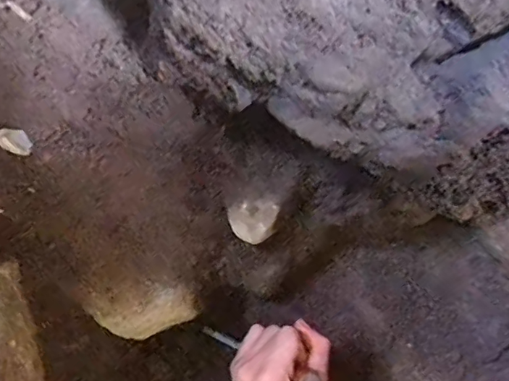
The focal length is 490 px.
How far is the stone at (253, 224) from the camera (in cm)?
44.1
